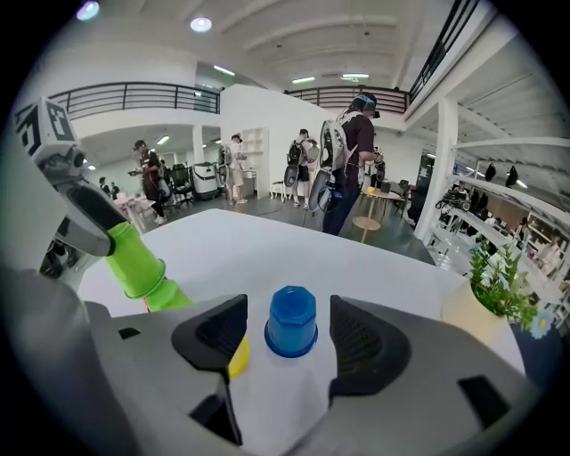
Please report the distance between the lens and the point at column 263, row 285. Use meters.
The point at column 263, row 285 sits about 0.258 m away.
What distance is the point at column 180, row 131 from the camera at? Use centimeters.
The depth is 360.8 cm.
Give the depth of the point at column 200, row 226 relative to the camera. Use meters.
The camera is 0.481 m from the point at column 200, row 226.
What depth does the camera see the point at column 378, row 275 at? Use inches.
10.5 in.
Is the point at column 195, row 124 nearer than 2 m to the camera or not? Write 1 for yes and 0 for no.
0
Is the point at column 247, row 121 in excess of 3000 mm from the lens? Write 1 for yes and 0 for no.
1
